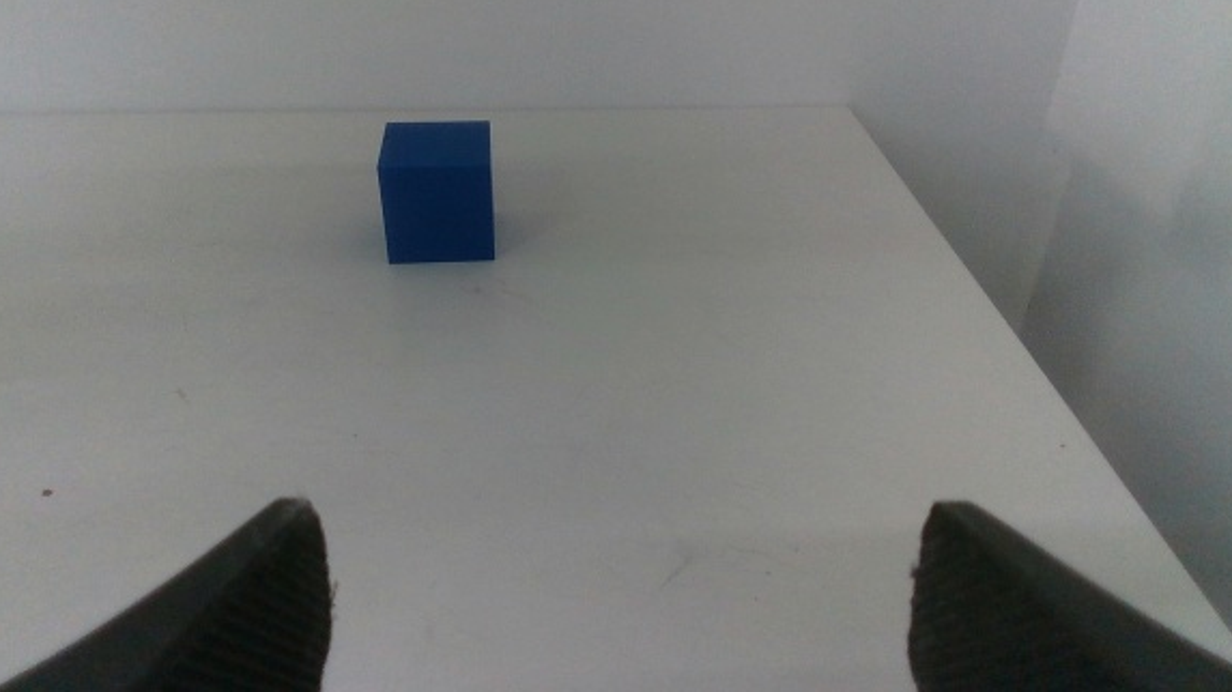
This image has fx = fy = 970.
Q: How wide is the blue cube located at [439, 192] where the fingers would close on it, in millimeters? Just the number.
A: 50
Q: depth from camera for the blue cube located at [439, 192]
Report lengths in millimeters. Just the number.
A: 449
